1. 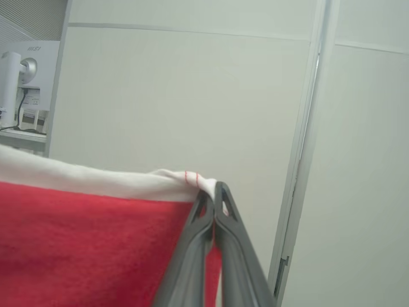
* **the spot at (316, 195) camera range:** 663 mm
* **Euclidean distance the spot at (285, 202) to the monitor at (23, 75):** 1367 mm
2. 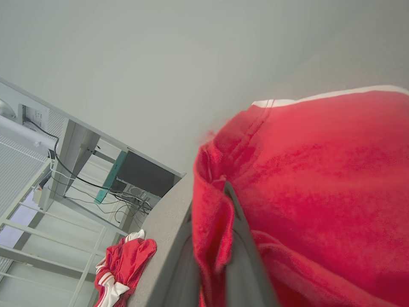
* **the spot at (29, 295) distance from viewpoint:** 1832 mm
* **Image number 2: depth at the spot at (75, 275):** 2101 mm
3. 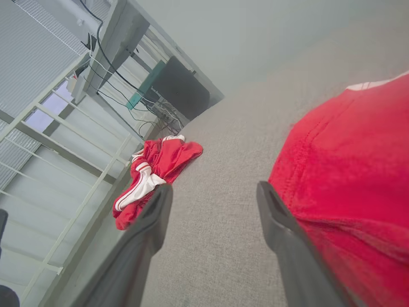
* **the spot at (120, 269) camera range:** 60 mm
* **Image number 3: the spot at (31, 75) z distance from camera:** 2135 mm
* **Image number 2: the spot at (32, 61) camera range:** 679 mm
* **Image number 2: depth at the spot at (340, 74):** 222 mm
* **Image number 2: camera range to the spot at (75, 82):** 715 mm
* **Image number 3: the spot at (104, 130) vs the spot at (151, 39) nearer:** the spot at (104, 130)
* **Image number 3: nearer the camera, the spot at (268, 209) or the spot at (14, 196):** the spot at (268, 209)
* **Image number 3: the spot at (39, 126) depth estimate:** 2132 mm
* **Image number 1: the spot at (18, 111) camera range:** 1108 mm
